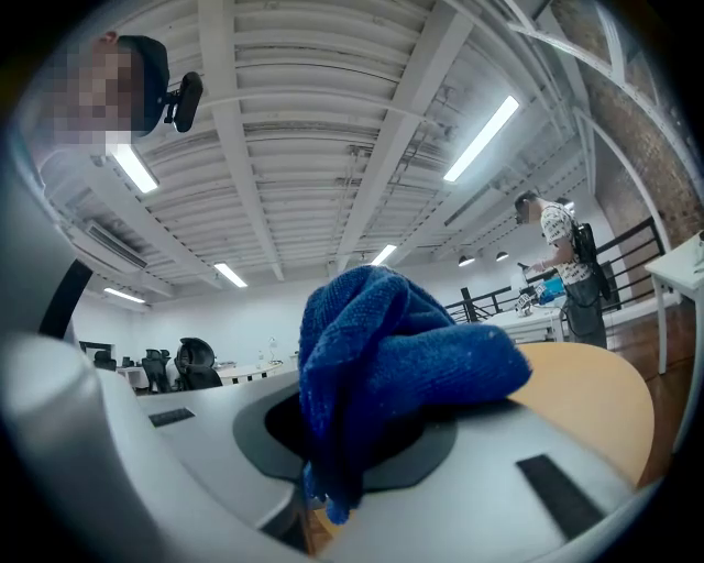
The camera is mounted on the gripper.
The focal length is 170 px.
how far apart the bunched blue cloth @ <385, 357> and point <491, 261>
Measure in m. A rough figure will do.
6.07
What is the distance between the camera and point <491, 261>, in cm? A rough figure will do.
427
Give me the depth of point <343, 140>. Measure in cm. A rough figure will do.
146
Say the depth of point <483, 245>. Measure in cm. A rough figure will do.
388
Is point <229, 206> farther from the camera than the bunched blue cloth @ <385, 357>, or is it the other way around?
point <229, 206>
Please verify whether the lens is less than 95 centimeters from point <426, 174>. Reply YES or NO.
NO
